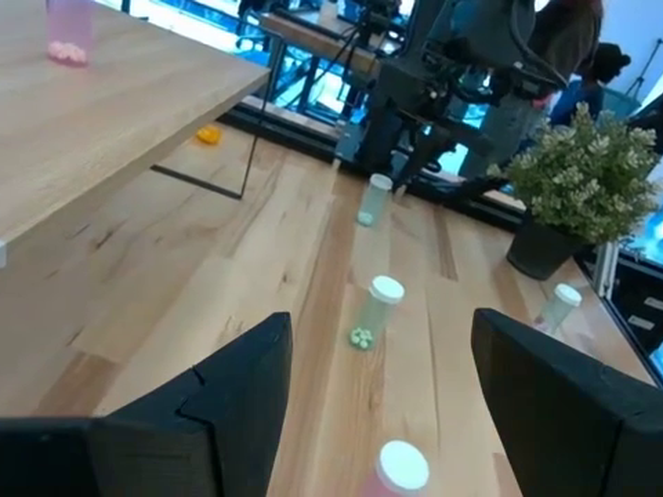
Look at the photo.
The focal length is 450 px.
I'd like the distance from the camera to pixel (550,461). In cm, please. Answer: 7.3
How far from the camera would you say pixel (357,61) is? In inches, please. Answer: 70.8
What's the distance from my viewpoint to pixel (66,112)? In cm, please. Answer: 22.3
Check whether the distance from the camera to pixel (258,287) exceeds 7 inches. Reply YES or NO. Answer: YES
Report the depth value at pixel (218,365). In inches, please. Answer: 3.0
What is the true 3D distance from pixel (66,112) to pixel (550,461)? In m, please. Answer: 0.247
